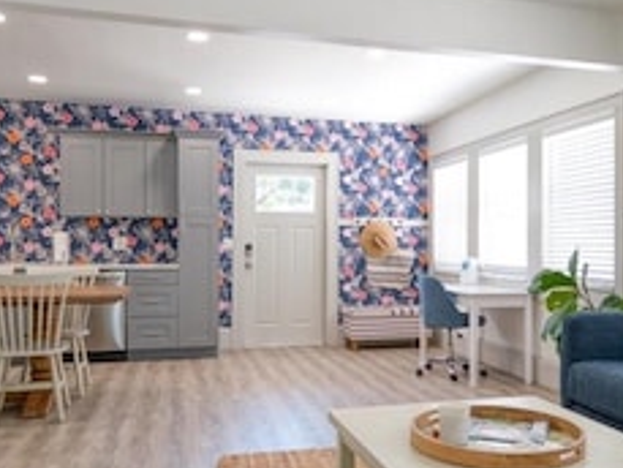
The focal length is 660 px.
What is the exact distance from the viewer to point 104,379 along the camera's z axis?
5262mm

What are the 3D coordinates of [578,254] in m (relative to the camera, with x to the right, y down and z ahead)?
(1.77, 0.12, 4.20)

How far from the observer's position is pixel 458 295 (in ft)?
15.6

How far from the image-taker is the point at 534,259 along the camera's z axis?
492 cm

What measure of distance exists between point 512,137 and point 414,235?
2.04 meters

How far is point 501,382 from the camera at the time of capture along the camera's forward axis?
16.3 ft

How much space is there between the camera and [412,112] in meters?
6.36

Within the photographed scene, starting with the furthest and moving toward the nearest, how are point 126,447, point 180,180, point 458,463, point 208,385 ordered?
point 180,180 → point 208,385 → point 126,447 → point 458,463

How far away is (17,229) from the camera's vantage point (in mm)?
6345

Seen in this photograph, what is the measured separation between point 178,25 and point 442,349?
13.9 ft

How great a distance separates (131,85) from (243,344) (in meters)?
2.67

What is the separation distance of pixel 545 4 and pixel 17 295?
3.44 metres

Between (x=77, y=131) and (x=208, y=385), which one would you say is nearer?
(x=208, y=385)

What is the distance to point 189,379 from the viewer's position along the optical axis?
17.2 ft

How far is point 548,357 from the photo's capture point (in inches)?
183

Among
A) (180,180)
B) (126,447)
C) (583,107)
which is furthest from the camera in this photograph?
(180,180)

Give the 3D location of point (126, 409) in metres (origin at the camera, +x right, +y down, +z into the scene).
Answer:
(-1.10, 1.05, 4.32)

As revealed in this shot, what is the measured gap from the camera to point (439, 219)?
265 inches

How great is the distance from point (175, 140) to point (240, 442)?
11.5 ft

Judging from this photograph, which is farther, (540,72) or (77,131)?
(77,131)

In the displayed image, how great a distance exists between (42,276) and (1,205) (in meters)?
1.70

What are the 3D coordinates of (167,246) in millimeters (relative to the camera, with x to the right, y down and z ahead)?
(-1337, 80, 6601)

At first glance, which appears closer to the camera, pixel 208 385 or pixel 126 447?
pixel 126 447
